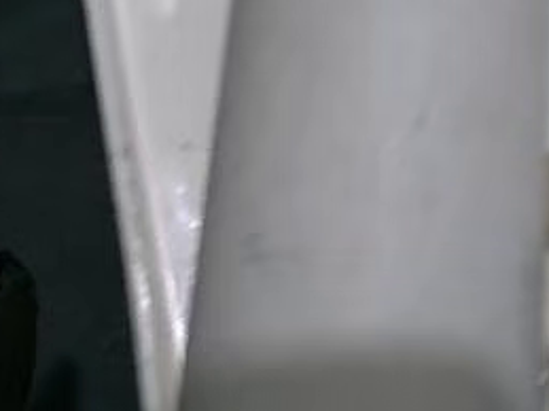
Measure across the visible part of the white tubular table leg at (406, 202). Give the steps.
Physical size ≈ 4.2 cm
Edge pixels: (208, 192), (544, 210)
Apparent size = √((544 − 208)² + (210 − 192)²) = 336 px
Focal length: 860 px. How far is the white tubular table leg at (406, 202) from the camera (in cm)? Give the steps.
Depth = focal length × physical size ÷ apparent size = 860 × 4.2 ÷ 336 = 10.8 cm
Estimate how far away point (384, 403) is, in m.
0.087
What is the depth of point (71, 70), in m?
0.171
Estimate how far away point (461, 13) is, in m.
0.108
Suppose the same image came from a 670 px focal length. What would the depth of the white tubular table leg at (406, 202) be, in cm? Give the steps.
Depth = focal length × physical size ÷ apparent size = 670 × 4.2 ÷ 336 = 8.4 cm
